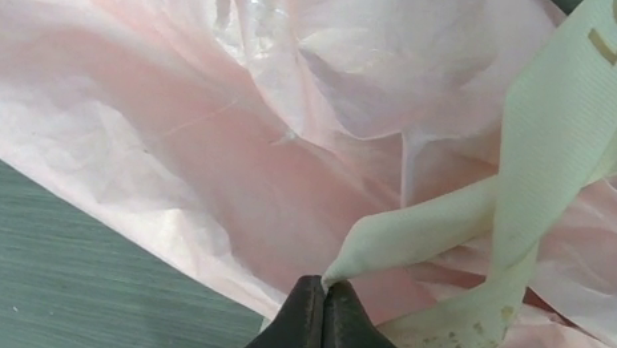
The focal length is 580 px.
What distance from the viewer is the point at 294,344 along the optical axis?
0.09 meters

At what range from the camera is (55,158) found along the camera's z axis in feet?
0.62

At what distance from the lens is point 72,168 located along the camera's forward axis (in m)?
0.19

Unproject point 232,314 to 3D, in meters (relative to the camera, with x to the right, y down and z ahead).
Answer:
(-0.036, 0.067, 0.273)

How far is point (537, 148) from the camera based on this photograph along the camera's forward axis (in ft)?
0.41

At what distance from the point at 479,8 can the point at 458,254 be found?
0.209 ft

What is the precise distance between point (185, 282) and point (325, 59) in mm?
154

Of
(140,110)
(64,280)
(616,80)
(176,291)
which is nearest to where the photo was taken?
(616,80)

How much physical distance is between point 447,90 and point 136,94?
103mm

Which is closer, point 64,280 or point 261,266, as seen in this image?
point 261,266

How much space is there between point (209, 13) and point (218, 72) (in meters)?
0.02

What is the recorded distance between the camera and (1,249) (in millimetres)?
341

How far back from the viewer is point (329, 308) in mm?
117

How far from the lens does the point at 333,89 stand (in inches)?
6.52

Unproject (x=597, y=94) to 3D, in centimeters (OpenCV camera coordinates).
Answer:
(6.1, -1.7, 12.0)

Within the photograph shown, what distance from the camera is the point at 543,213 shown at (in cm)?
13.0

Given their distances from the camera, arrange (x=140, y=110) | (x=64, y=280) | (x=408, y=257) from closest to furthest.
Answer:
(x=408, y=257) < (x=140, y=110) < (x=64, y=280)

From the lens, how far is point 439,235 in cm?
14.2

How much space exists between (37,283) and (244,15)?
244mm

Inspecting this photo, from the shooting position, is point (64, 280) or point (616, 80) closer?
point (616, 80)

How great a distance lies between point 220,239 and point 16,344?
29.9 centimetres

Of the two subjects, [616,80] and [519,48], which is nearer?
[616,80]

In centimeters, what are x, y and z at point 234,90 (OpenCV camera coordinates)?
(-2.5, -2.8, 19.9)
